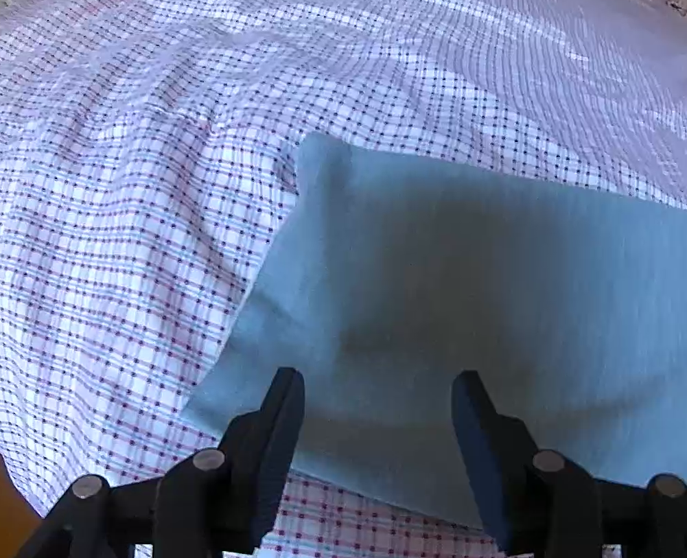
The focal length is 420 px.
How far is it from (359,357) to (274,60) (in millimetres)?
178

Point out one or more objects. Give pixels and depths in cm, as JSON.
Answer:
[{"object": "checked bedspread", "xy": [185, 77], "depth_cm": 20.9}]

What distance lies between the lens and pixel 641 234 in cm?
17.8

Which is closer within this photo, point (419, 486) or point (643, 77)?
point (419, 486)

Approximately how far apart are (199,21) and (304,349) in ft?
0.836

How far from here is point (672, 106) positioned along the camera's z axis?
0.285 meters

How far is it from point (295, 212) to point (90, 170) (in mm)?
110

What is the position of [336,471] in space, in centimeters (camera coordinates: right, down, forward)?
(-0.3, 6.6, 13.5)

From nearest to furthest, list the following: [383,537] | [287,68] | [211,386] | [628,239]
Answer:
[383,537] → [211,386] → [628,239] → [287,68]

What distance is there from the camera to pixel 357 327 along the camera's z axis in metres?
0.157

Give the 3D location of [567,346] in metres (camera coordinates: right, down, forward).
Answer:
(0.091, 0.029, 0.154)

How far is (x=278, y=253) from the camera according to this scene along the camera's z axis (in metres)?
0.170

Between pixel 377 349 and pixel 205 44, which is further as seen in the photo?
pixel 205 44

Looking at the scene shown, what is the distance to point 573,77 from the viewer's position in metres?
0.277

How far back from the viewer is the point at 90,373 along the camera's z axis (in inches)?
5.87

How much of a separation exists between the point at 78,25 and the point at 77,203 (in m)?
0.196

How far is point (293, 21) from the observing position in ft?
0.870

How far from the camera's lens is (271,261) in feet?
0.553
